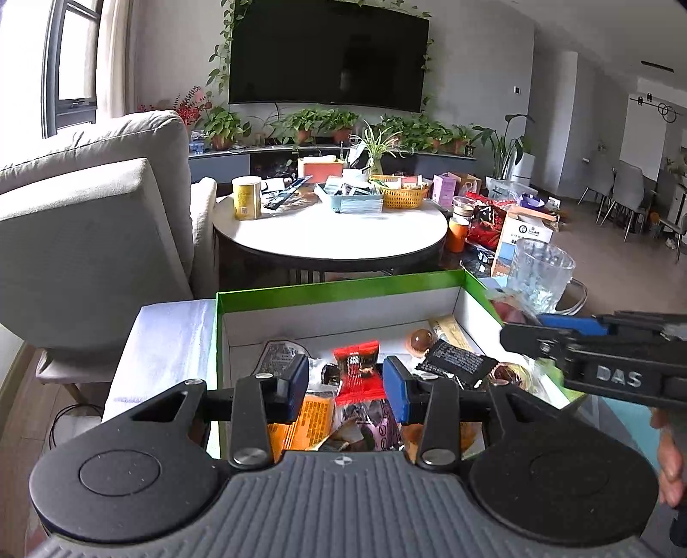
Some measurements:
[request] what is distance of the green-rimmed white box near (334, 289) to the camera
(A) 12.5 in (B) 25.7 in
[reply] (A) 12.5 in
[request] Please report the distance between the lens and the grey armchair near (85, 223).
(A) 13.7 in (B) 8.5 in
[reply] (A) 13.7 in
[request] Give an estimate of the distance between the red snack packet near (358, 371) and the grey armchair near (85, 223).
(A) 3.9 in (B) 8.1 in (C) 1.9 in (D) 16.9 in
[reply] (D) 16.9 in
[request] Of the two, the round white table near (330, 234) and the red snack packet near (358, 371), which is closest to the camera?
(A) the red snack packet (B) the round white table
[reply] (A) the red snack packet
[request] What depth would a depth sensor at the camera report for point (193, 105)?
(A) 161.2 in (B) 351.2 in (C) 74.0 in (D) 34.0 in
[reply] (C) 74.0 in
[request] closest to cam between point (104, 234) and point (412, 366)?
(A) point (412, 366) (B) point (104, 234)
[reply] (A) point (412, 366)
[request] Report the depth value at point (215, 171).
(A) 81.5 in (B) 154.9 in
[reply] (A) 81.5 in
